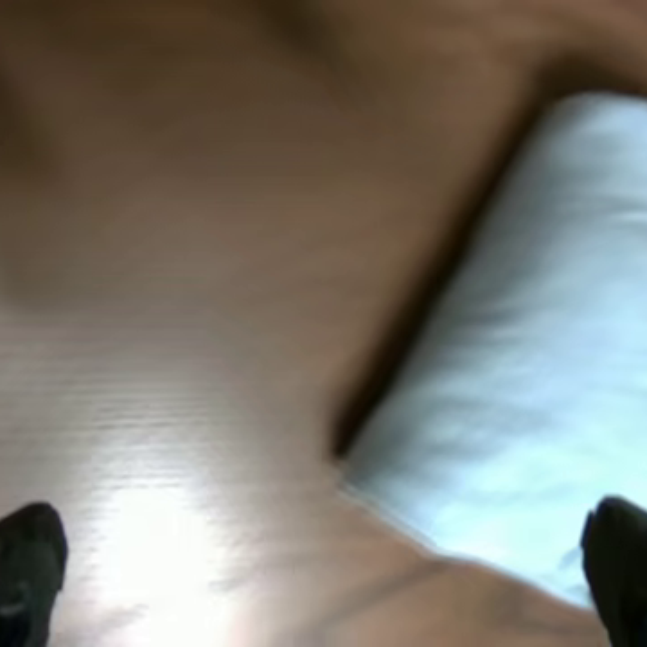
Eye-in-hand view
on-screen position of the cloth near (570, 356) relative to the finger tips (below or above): above
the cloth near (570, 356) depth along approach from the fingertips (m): 0.115
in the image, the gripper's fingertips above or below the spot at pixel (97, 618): above
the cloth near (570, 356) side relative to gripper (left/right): right
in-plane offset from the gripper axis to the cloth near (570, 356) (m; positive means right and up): [0.090, -0.032]
